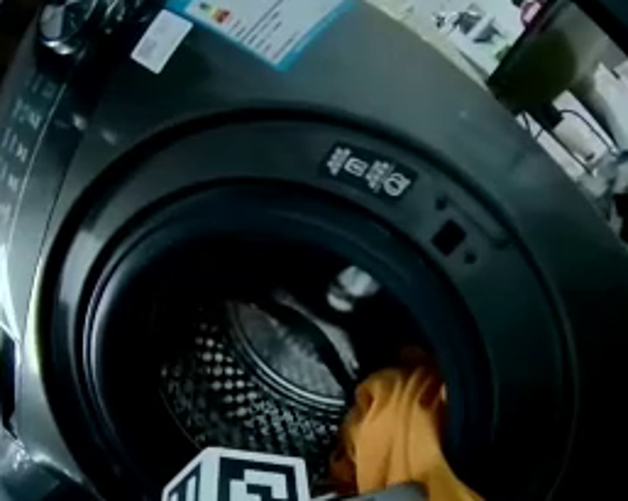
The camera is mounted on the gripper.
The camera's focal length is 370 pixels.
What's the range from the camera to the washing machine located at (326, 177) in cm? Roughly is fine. approximately 25 cm
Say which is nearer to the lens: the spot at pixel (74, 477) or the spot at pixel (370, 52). the spot at pixel (370, 52)
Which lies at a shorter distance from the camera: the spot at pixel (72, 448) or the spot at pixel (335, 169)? the spot at pixel (335, 169)
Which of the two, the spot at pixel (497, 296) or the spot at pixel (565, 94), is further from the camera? the spot at pixel (565, 94)
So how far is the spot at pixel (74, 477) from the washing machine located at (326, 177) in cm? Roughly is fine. approximately 48 cm
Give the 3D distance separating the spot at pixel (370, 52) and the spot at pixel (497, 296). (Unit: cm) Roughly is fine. approximately 17 cm
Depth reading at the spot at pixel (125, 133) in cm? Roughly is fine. approximately 26 cm
